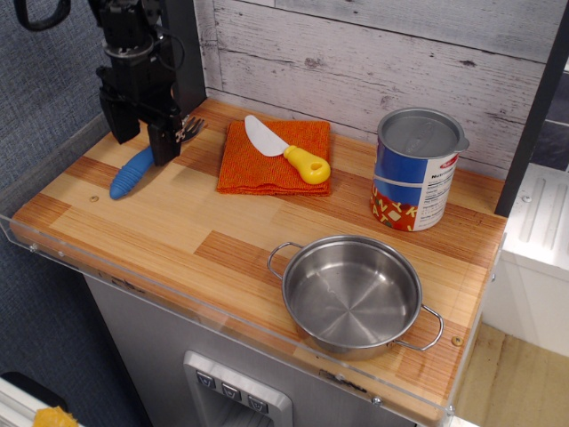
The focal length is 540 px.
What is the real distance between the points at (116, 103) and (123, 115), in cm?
1.6
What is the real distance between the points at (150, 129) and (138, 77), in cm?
4.4
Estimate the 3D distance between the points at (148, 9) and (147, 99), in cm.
7.7
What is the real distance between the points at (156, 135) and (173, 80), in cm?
5.5
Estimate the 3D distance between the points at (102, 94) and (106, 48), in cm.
6.7
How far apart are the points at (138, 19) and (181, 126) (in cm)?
9.3
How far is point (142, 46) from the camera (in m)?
0.431
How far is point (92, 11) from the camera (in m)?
0.413
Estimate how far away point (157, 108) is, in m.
0.453
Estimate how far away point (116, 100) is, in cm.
49.3
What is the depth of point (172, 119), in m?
0.455
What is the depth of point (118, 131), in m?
0.514
